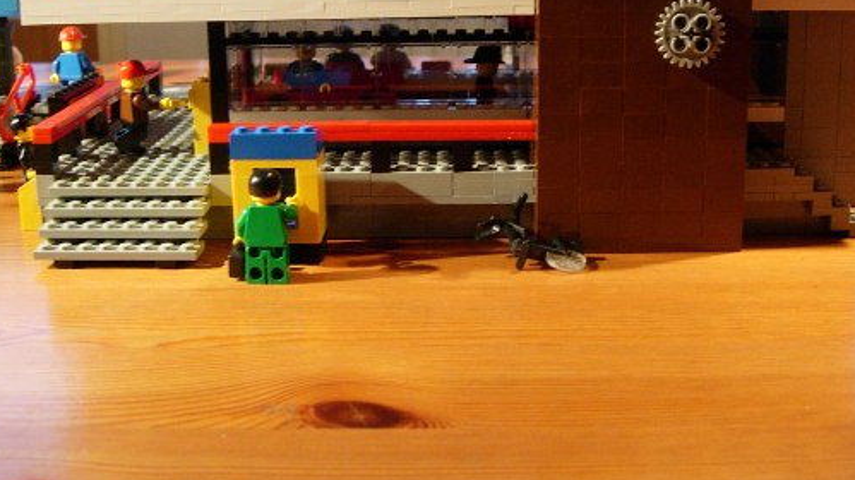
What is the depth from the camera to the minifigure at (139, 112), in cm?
53.3
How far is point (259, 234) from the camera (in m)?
0.43
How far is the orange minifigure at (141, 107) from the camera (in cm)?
53.3
